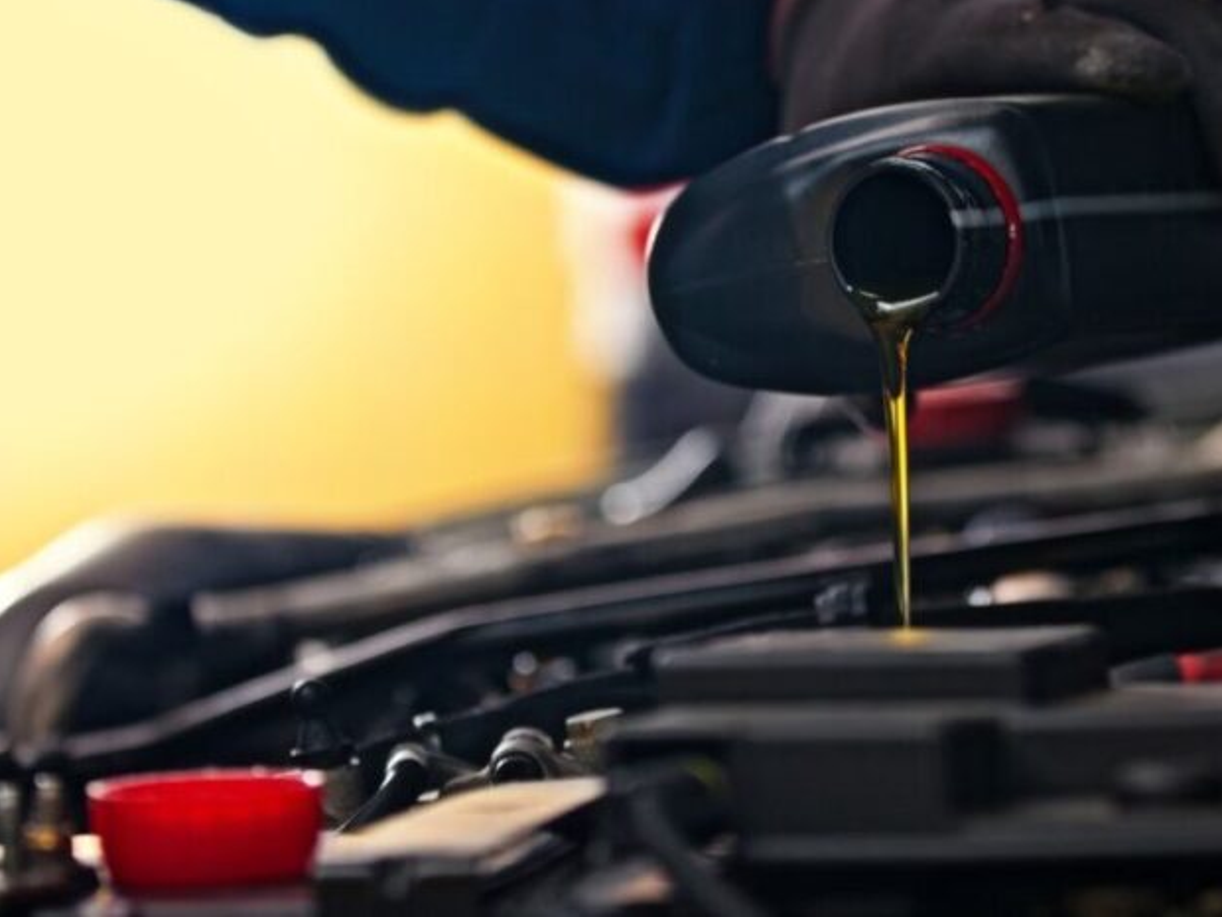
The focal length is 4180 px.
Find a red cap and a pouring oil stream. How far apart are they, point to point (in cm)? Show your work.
Red cap: pixel (207, 827), depth ≈ 87.3 cm
Pouring oil stream: pixel (897, 419), depth ≈ 105.0 cm
Gap across the image ≈ 17.1 cm
Depth gap = 105.0 - 87.3 = 17.7 cm
Distance = √(gap across the image² + depth gap²) = √(17.1² + 17.7²) = 24.6 cm
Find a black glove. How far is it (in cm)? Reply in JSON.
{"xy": [1065, 44], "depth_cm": 108.7}
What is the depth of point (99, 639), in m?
1.433
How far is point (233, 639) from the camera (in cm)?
144.6
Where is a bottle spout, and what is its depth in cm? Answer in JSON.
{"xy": [923, 239], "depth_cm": 103.6}
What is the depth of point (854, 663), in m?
0.814
